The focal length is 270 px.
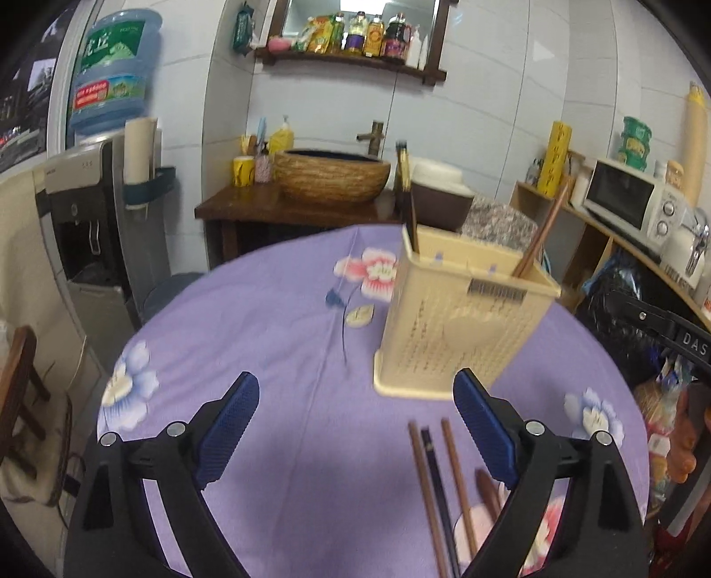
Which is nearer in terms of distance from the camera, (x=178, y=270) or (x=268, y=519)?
(x=268, y=519)

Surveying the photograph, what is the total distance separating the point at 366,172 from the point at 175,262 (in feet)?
2.372

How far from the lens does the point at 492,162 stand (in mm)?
1046

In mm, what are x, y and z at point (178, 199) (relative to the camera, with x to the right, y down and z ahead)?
(-569, -316, 696)

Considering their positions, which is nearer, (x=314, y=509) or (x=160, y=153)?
(x=314, y=509)

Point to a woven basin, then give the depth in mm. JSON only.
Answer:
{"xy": [331, 176], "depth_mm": 684}

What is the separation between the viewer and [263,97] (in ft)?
2.774

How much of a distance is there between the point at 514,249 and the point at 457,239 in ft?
2.328

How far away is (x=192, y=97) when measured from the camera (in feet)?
1.703

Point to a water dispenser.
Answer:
(89,187)

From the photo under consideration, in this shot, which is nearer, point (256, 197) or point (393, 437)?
point (393, 437)

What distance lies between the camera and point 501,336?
0.705ft

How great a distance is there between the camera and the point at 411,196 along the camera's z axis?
21.3 cm

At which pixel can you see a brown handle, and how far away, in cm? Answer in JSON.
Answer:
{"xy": [489, 491], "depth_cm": 17.4}

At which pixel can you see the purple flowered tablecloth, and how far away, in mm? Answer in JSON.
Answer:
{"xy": [276, 320], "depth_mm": 329}

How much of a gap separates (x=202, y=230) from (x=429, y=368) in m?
0.822

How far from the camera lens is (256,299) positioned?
14.01 inches

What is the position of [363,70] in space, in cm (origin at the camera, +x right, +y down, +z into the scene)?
(2.9, -91.0, 81.2)

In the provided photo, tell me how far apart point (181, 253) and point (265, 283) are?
646mm

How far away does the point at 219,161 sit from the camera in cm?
75.7

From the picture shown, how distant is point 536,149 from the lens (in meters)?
0.989

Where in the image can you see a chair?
[22,391]

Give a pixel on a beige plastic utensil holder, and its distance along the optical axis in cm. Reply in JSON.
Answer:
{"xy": [462, 320], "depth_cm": 20.5}
